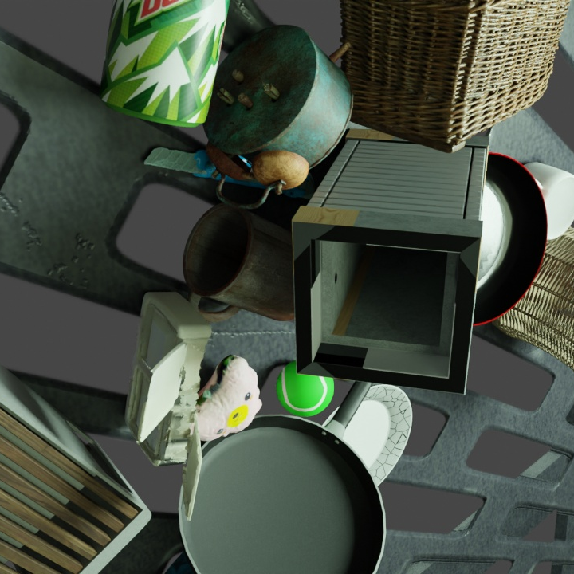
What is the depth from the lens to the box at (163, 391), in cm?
63.8
